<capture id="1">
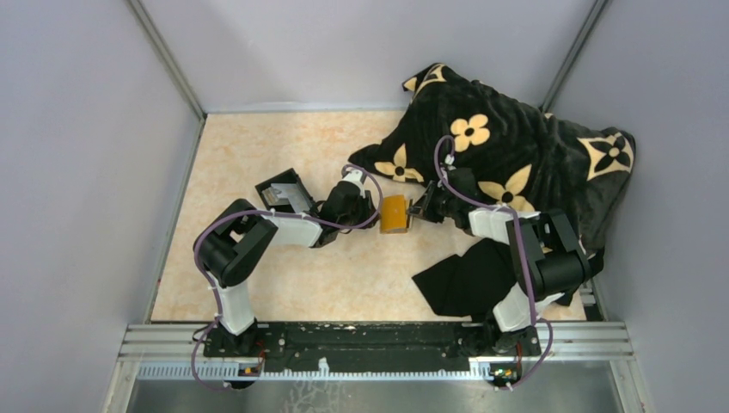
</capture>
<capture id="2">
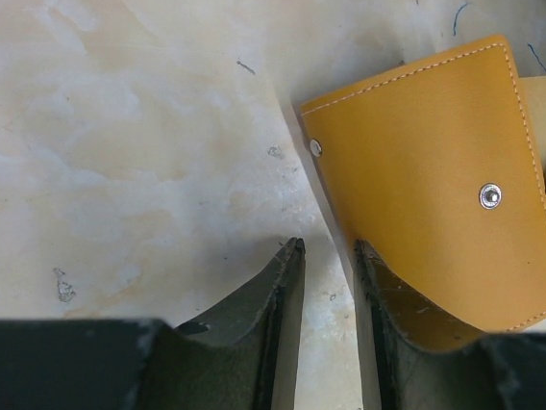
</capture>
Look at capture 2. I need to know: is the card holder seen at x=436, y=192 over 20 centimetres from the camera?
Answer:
no
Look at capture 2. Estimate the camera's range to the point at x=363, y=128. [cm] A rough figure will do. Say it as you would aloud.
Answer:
fourteen centimetres
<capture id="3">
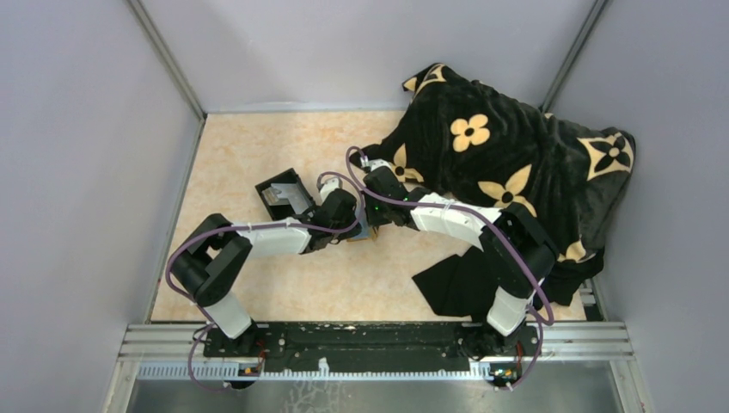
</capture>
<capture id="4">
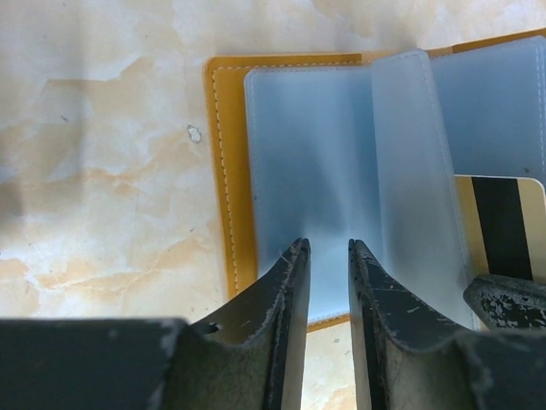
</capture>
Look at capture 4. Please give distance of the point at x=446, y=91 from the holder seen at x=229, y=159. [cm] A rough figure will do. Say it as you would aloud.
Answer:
seven centimetres
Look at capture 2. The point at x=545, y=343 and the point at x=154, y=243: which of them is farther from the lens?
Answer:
the point at x=154, y=243
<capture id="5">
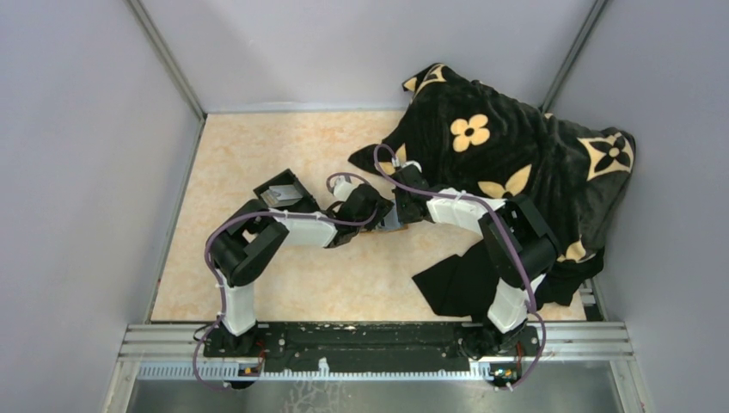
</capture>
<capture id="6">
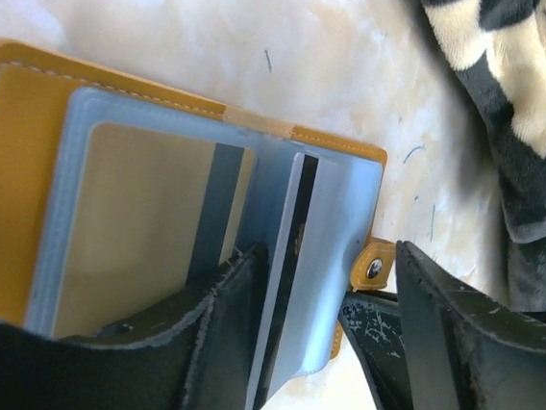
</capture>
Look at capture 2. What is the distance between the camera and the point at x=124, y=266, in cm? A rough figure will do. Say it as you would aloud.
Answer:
fourteen centimetres
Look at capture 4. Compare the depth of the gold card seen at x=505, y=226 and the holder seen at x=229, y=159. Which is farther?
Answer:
the holder
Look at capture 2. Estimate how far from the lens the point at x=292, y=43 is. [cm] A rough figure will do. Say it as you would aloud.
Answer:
fifteen centimetres
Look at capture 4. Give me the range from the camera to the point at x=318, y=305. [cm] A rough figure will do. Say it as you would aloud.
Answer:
sixteen centimetres
